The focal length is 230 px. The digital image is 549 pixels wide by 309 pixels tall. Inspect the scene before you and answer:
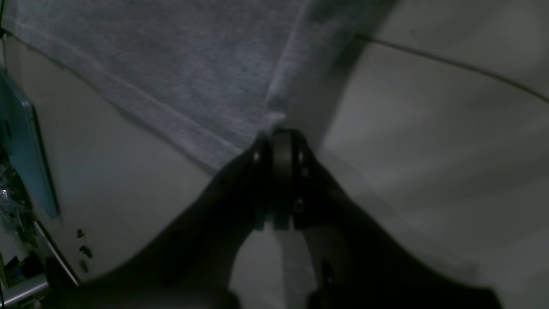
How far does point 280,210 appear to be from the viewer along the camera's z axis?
0.09 meters

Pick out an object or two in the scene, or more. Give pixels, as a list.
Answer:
- T-shirt (180, 77)

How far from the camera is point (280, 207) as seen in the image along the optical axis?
0.09 m

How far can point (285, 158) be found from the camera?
89 millimetres

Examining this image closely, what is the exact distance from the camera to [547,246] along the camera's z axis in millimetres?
76
